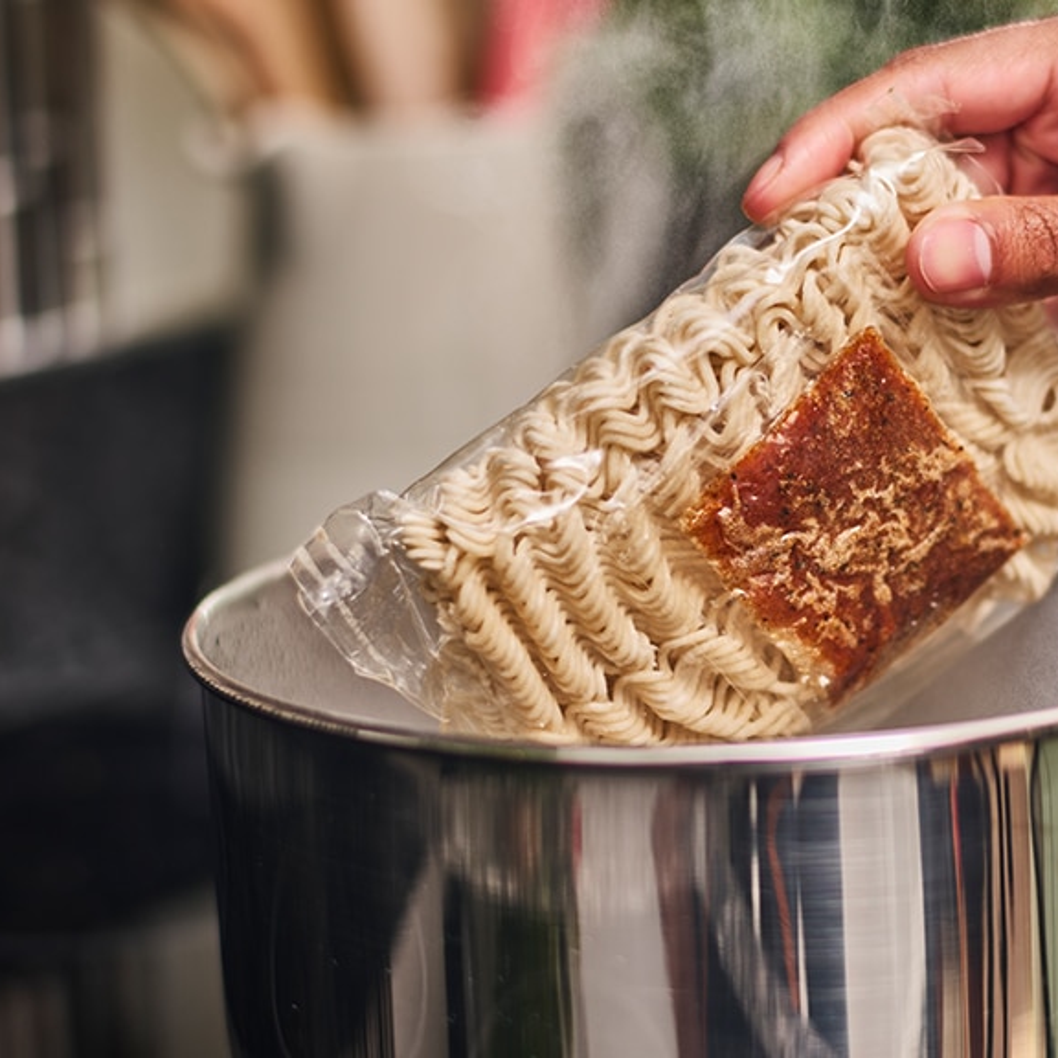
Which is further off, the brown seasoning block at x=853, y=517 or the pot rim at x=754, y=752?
The brown seasoning block is farther.
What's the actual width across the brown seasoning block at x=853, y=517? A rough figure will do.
The brown seasoning block at x=853, y=517: about 54 mm.
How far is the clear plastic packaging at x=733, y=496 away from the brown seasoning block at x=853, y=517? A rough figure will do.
About 23 mm.
